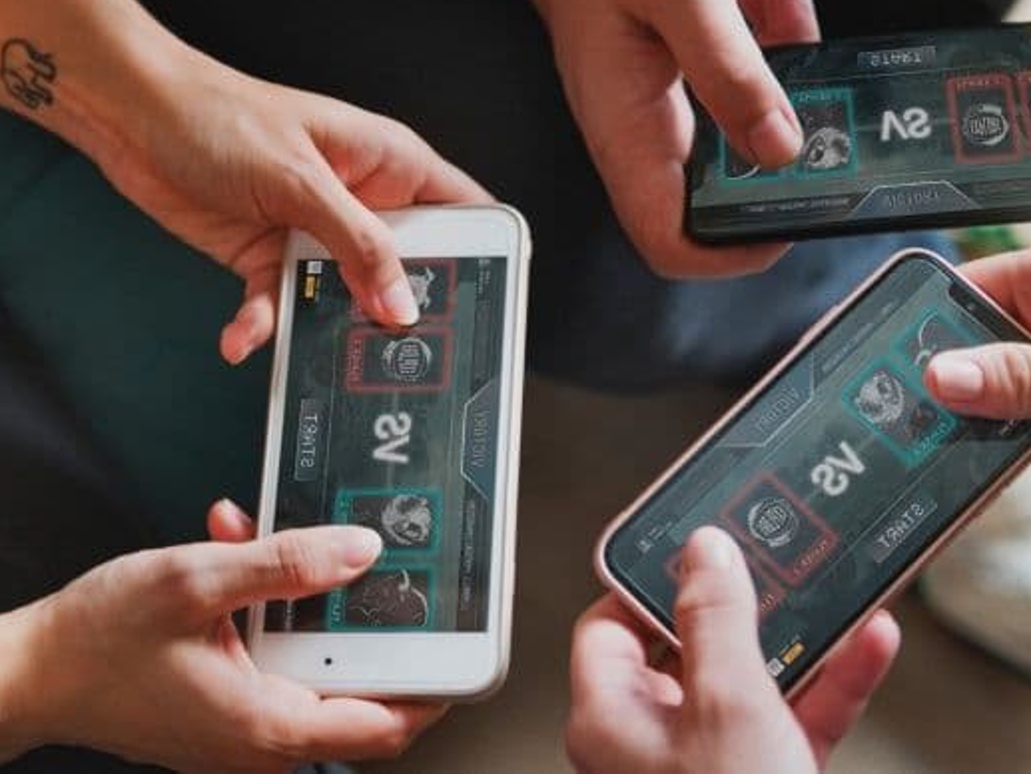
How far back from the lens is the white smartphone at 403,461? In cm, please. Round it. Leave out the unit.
57
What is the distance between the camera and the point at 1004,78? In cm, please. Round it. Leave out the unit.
58
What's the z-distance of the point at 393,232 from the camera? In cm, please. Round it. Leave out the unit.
59
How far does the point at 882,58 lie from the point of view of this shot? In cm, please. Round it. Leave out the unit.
60
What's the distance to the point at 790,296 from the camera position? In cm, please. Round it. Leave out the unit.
65
